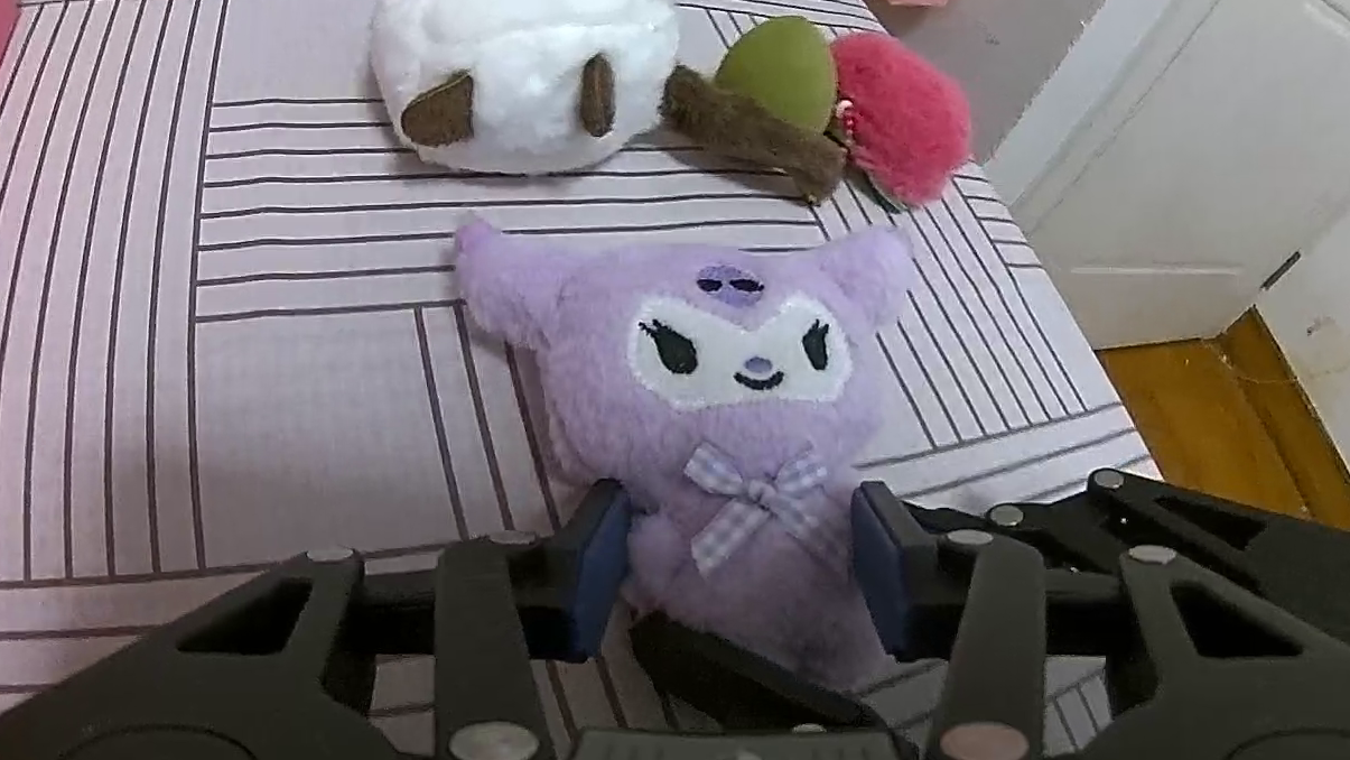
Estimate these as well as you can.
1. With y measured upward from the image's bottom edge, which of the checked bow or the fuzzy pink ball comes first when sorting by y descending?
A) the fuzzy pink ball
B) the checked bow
A
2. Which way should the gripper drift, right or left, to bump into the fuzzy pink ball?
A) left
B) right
B
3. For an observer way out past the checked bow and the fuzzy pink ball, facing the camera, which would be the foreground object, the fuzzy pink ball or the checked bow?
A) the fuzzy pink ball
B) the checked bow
A
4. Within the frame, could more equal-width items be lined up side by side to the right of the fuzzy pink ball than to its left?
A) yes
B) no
B
